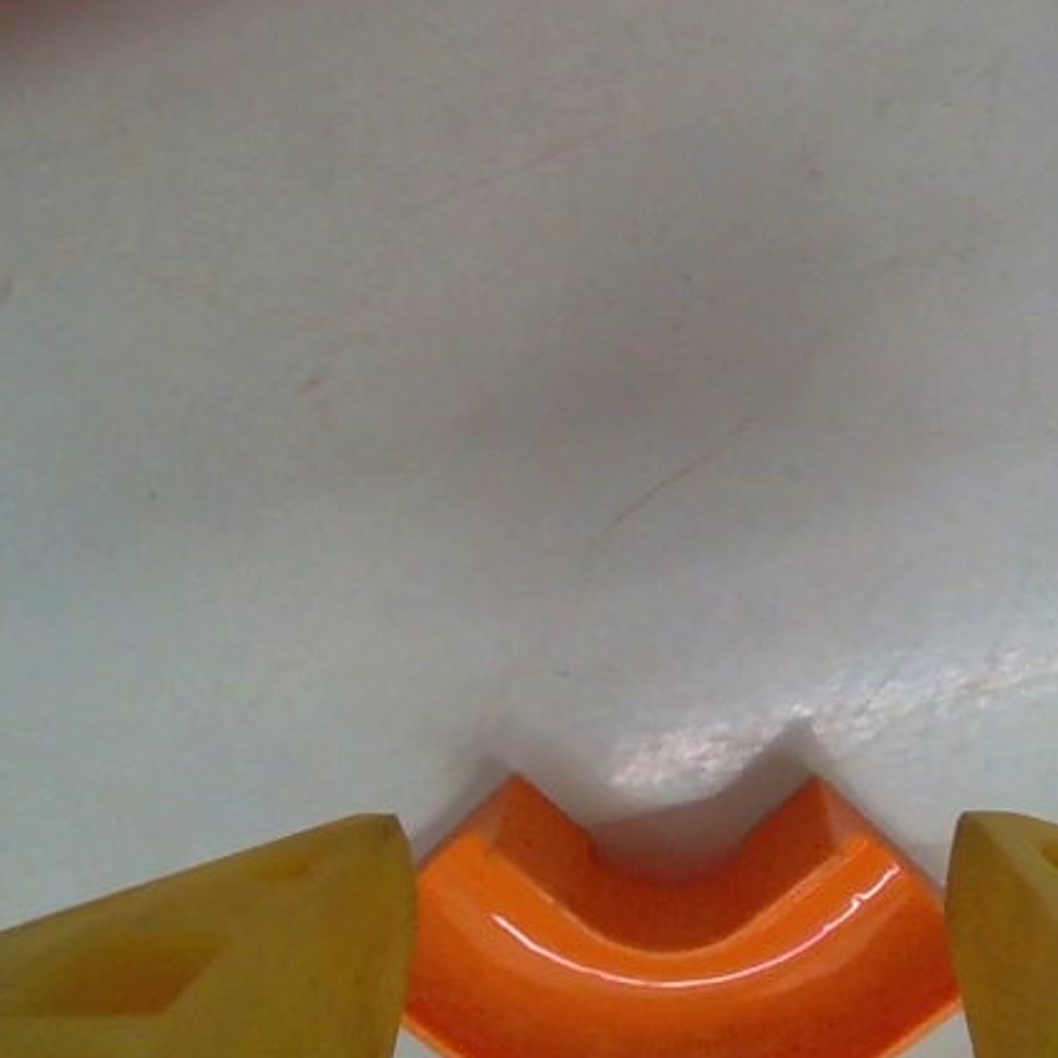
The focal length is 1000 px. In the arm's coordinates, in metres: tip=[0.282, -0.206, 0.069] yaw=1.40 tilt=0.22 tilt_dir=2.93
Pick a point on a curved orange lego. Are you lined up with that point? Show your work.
Curved orange lego: at (776, 975)
Where the gripper would land: (674, 656)
Gap right in the image ≈ 0.014 m
Gap up in the image ≈ -0.045 m
Image right, in the arm's axes = (cos(yaw), sin(yaw)) = (cos(1.40), sin(1.40)) = (0.170, 0.985)
Image up, in the arm's axes = (-sin(yaw), cos(yaw)) = (-0.985, 0.170)
Move = gap right × image right + gap up × image up = 0.014 × (0.170, 0.985) + (-0.045) × (-0.985, 0.170) = (0.047, 0.006) m
New position = tip + move = (0.282, -0.206) + (0.047, 0.006) = (0.329, -0.200) m
Length of the move = √(0.047² + 0.006²) = 0.047 m
Lined up (within 0.02 m)? 0.047 ≥ 0.02, so no
